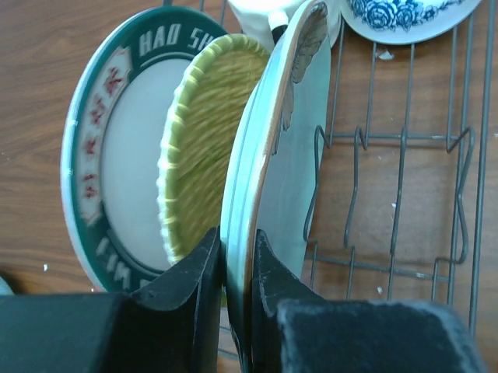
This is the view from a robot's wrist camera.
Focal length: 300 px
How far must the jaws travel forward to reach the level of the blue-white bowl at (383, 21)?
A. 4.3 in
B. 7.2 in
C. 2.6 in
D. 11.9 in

B.

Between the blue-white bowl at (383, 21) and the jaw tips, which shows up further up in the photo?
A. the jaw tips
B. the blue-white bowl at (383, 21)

B.

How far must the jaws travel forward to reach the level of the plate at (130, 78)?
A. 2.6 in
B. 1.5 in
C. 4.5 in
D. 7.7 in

A.

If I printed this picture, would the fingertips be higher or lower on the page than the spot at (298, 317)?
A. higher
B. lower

A.

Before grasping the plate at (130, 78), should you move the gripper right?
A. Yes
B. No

B.

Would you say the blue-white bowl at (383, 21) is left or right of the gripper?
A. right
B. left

A.

